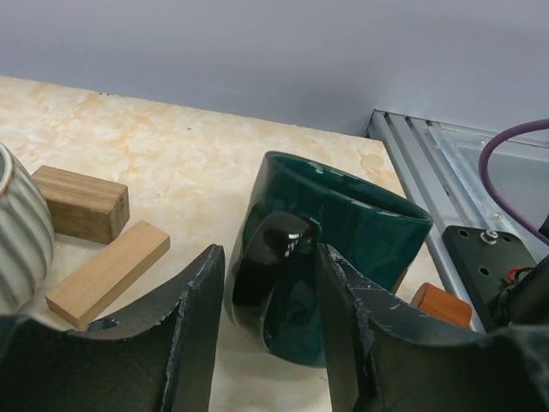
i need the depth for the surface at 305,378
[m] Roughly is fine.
0.20 m.
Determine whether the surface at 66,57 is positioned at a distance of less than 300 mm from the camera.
No.
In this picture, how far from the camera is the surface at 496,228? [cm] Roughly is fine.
33 cm.
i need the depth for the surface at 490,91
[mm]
472 mm.
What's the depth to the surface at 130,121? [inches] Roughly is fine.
14 in.
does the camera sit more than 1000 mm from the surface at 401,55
No.
